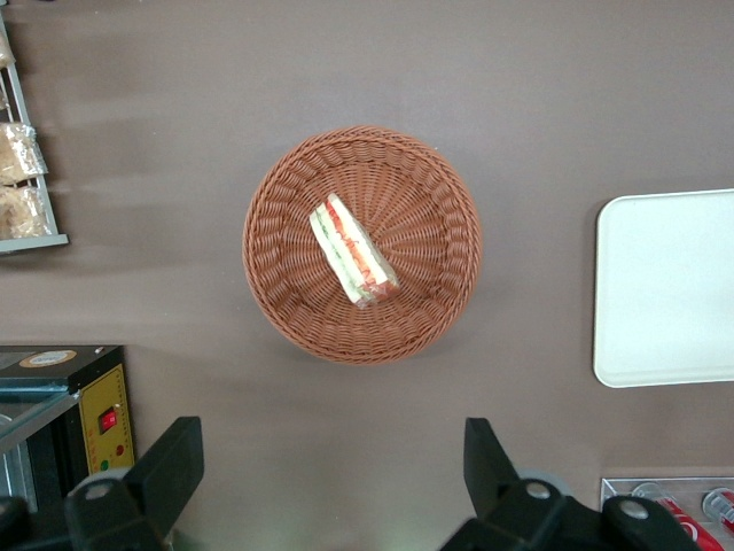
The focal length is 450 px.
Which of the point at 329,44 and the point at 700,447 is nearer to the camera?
the point at 329,44

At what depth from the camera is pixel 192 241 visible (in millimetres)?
605

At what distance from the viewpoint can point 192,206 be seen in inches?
23.46

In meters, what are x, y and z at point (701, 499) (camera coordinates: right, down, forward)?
(0.494, 0.326, 0.662)

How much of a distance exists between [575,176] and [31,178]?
0.704m

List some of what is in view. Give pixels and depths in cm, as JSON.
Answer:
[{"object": "basket", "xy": [437, 184], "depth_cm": 54.7}, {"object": "sandwich", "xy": [350, 251], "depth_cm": 50.3}, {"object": "tray", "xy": [671, 287], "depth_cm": 60.5}]

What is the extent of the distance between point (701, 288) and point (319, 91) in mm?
578

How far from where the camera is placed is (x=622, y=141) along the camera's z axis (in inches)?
22.56

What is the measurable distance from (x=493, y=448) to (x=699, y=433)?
0.707 metres

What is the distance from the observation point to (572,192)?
585 millimetres

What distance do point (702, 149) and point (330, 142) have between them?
1.574 ft

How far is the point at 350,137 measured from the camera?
1.703 ft

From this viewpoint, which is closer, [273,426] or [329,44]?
[329,44]

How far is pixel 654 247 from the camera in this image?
1.954ft

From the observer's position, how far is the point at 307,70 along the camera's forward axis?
0.562 metres

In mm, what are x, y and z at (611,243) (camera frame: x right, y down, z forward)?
(325, -51, 595)

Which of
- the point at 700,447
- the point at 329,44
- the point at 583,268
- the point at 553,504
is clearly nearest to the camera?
the point at 553,504

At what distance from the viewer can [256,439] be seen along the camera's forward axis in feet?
2.156
